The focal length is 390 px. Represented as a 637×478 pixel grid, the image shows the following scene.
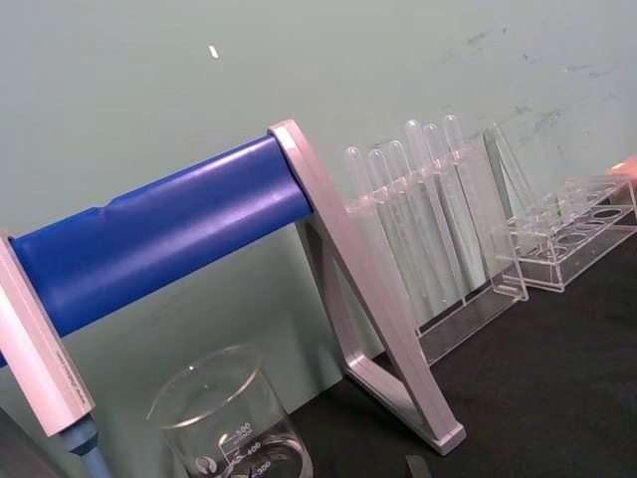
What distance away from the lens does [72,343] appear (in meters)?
0.346

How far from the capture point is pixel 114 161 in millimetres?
353

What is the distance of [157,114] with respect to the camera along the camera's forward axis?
0.362 metres

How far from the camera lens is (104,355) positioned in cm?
36.0

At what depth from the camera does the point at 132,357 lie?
372 mm

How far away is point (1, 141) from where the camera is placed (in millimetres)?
313

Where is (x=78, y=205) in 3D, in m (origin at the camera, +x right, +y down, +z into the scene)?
(-0.216, -0.024, 0.347)

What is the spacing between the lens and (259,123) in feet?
1.316

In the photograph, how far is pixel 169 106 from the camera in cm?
36.5

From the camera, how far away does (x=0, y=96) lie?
309 millimetres
